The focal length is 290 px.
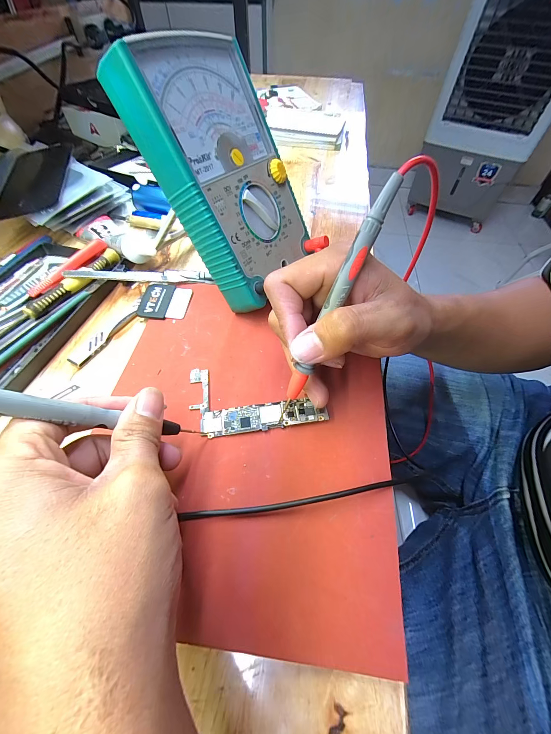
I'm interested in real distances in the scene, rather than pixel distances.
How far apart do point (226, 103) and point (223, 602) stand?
1.019ft

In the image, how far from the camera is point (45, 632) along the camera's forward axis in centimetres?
7.8

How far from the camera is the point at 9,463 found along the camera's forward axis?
4.00 inches

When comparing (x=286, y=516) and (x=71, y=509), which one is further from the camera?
(x=286, y=516)

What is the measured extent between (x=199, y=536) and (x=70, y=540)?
82 millimetres

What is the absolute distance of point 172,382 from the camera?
21.4cm

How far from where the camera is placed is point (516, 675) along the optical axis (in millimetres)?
241

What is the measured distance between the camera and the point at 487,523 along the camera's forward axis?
1.011ft

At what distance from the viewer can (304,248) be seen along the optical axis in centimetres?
27.0

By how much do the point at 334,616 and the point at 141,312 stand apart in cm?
24.8

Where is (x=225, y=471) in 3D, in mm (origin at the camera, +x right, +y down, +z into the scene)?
(-31, 65, 180)

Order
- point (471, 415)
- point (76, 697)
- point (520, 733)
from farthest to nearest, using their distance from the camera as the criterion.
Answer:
point (471, 415), point (520, 733), point (76, 697)

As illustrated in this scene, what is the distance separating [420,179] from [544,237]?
783mm

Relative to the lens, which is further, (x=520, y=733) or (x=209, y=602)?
(x=520, y=733)

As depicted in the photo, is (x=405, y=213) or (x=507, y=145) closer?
(x=507, y=145)

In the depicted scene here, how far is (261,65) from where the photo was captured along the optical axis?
1.680m

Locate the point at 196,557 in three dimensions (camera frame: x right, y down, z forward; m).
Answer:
(-0.042, 0.101, 0.153)

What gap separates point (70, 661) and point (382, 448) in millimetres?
170

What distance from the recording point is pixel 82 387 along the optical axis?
0.220 metres

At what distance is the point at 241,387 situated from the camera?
0.695ft

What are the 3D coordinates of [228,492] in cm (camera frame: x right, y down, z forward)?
(-2.8, 7.5, 17.2)

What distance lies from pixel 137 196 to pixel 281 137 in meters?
0.294

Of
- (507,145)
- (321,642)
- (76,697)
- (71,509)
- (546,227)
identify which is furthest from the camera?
(546,227)
